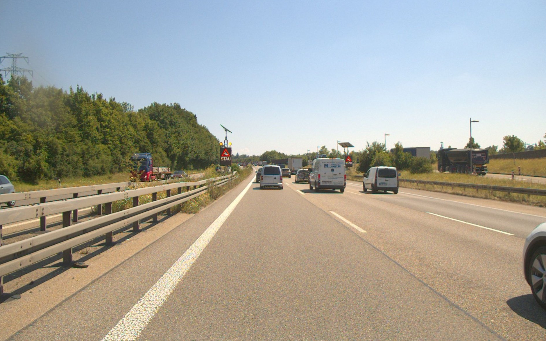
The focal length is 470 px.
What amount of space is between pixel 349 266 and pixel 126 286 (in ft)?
11.1

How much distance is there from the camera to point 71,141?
216 feet

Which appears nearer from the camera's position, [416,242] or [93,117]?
[416,242]

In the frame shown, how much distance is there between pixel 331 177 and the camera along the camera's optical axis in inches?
1218

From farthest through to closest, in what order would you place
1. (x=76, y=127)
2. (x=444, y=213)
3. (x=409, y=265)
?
1. (x=76, y=127)
2. (x=444, y=213)
3. (x=409, y=265)

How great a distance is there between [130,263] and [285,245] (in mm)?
3120

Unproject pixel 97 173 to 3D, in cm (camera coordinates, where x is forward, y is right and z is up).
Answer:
(7654, -2854, -41)

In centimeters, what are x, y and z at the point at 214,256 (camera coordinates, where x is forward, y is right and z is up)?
(828, -103, -144)

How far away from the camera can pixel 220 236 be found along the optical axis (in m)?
10.6

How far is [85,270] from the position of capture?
723 cm

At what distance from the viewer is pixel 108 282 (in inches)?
252

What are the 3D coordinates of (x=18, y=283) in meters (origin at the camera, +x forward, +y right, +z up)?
(6.43, -3.47, -1.46)

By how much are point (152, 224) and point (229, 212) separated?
403 cm

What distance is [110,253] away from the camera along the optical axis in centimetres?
860

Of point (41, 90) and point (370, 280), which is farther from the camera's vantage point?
point (41, 90)

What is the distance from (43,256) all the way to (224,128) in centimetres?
5092

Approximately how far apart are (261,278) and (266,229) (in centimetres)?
529

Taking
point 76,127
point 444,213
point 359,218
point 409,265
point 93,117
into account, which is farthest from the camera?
point 93,117

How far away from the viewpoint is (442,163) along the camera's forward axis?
224ft

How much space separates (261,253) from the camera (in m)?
8.60

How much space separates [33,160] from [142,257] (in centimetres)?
5194

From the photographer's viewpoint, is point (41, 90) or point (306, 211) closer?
point (306, 211)

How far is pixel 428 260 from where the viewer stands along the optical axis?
8.07 m
